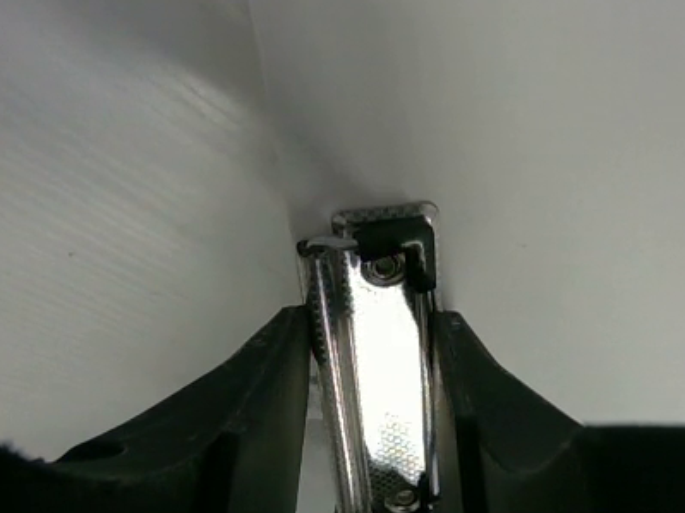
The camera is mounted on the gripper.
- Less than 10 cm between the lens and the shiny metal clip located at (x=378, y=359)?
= No
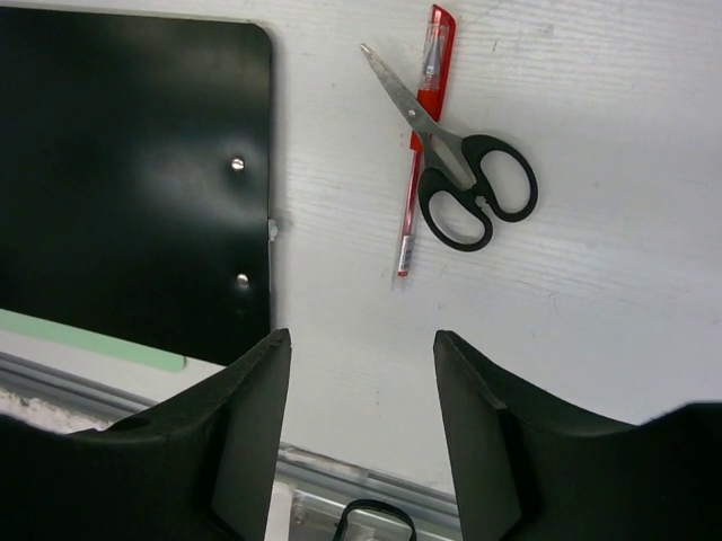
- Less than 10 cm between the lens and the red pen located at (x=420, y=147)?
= No
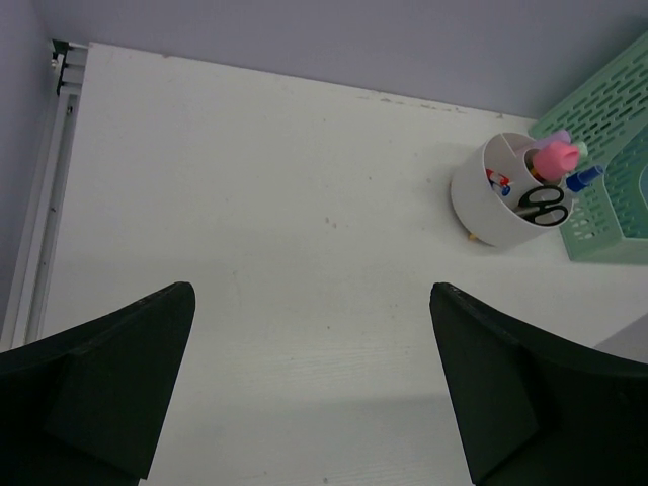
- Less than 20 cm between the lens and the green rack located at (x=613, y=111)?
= No
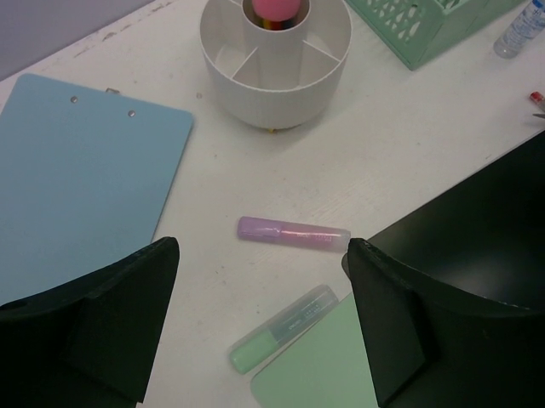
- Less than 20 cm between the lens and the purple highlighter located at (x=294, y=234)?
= No
